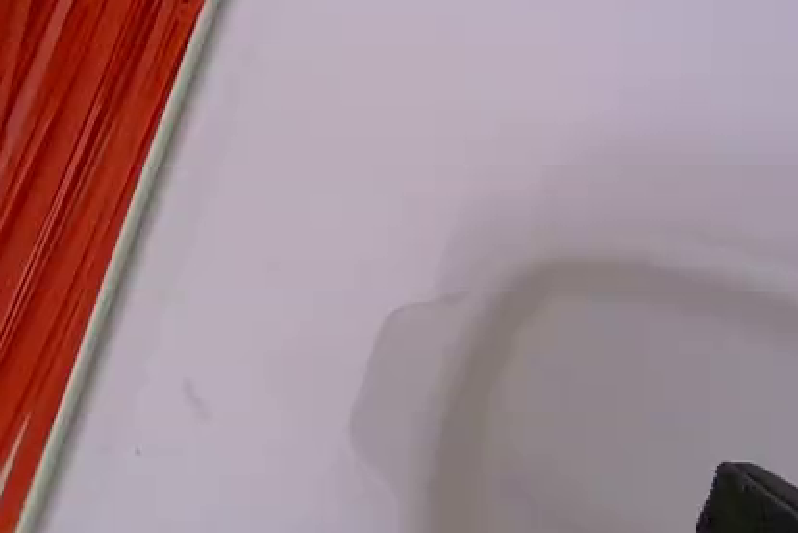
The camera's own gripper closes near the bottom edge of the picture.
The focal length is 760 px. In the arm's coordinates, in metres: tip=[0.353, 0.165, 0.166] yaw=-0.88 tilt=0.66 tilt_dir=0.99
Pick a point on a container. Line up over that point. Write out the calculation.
Container: pixel (689, 422)
Going straight down, the gripper lands at: (465, 422)
Offset right in the image: about 0.077 m
Offset up in the image: about 0.000 m
Image right, in the arm's axes = (cos(yaw), sin(yaw)) = (cos(-0.88), sin(-0.88)) = (0.637, -0.771)
Image up, in the arm's axes = (-sin(yaw), cos(yaw)) = (0.771, 0.637)
Move = offset right * image right + offset up * image up = 0.077 * (0.637, -0.771) + 0.000 * (0.771, 0.637) = (0.049, -0.059) m
Goal = tip + move = (0.353, 0.165) + (0.049, -0.059) = (0.402, 0.106) m
Distance to move = sqrt(0.049^2 + (-0.059)^2) = 0.077 m
Lined up before the move (within 0.02 m)? 0.077 >= 0.02, so no
